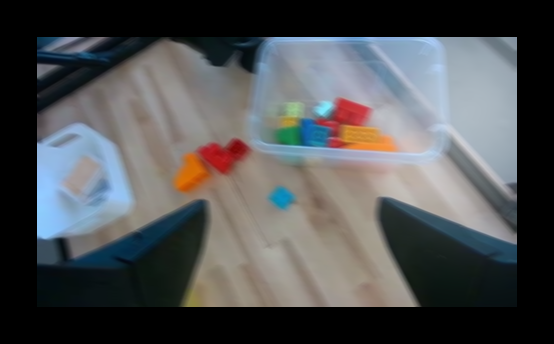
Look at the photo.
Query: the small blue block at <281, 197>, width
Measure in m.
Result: 0.039 m
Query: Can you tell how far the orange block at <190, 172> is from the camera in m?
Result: 0.466 m
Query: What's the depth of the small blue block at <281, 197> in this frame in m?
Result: 0.438 m
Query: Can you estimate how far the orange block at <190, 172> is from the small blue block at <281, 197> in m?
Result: 0.181 m
